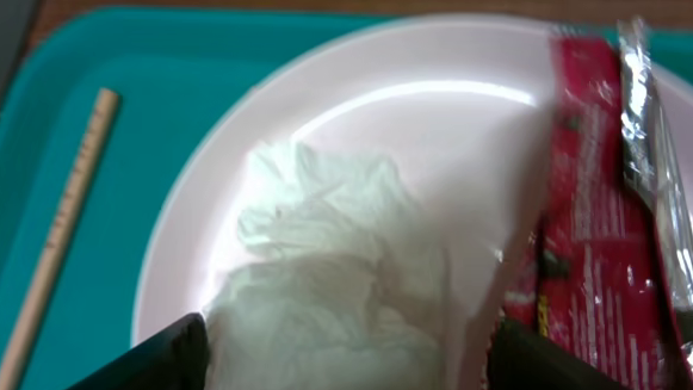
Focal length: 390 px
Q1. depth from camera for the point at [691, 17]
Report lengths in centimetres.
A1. 13 cm, roughly.

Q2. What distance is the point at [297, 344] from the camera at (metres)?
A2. I'd estimate 0.12 m.

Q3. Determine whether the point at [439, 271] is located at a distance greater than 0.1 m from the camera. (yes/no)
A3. Yes

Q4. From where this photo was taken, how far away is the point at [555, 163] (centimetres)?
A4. Maybe 9 cm.

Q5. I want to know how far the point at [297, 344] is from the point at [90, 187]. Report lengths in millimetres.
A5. ~123 mm

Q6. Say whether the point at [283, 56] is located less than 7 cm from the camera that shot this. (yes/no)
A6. No

